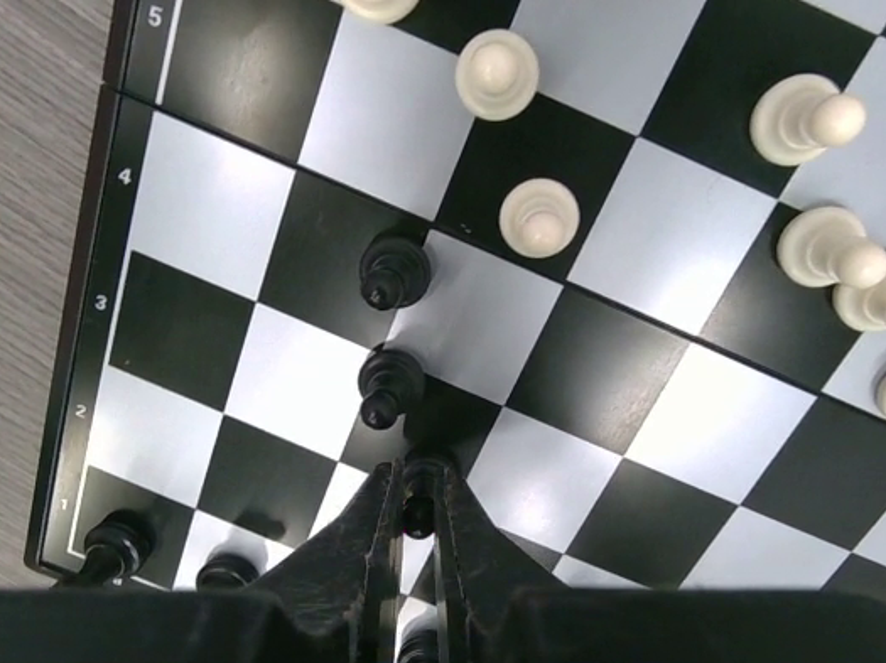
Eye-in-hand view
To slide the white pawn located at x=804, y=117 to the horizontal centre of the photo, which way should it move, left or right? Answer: Left.
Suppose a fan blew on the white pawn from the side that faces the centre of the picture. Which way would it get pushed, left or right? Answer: Right.
